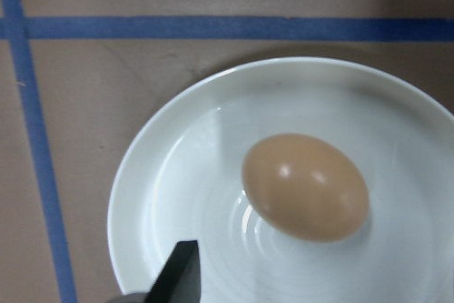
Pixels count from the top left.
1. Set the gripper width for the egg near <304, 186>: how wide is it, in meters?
0.063 m or so.
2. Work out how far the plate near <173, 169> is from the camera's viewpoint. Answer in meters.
0.201 m or so.
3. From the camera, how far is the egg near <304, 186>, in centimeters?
About 19.4 cm from the camera.
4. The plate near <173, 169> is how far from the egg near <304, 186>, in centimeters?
Straight line: 6.3 cm.
